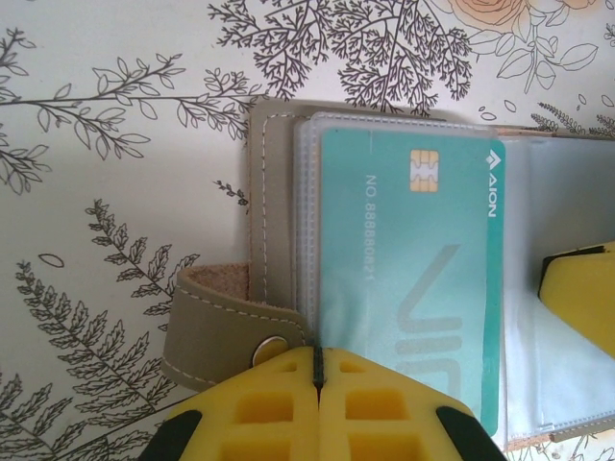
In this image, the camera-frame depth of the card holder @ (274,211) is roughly 9.8 cm.
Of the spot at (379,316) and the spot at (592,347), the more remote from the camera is the spot at (592,347).
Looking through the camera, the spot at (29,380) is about 8.1 cm away.
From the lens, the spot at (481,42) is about 12.1 cm away.
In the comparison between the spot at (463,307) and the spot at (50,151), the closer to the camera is the spot at (50,151).
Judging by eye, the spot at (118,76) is 8.7 cm from the camera.
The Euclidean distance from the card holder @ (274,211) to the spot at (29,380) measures 6.6 cm.
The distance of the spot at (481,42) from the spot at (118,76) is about 11.0 cm.
